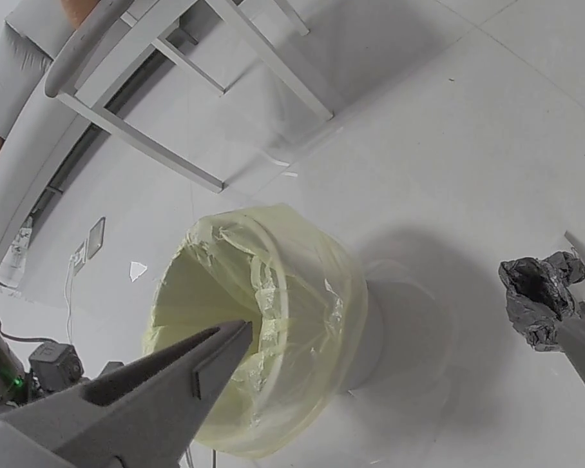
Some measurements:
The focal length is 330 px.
How far is the spot at pixel (x=573, y=253) from me, looking through this camera? Roughly is fine.
Approximately 32 cm.
How far is the spot at pixel (x=504, y=383) from me, looking through this camera? Roughly is fine.
Approximately 35 cm.
How far is the spot at pixel (x=108, y=2) from me, looking through this camera? Roughly is fine.
Approximately 42 cm.
How far is the spot at pixel (x=127, y=205) from me, looking through this camera? Roughly is fine.
Approximately 120 cm.
How far is the spot at pixel (x=270, y=275) from me, looking through this camera? Roughly is fine.
Approximately 32 cm.
How far is the spot at pixel (x=482, y=399) from me, looking through this camera? Roughly is fine.
Approximately 37 cm.
What's the camera depth reading for the spot at pixel (x=428, y=55)? Roughly is fine.
Maybe 56 cm.
Find the distance between the spot at pixel (x=270, y=275) and the spot at pixel (x=504, y=383). Roughly is fine.
About 32 cm apart.
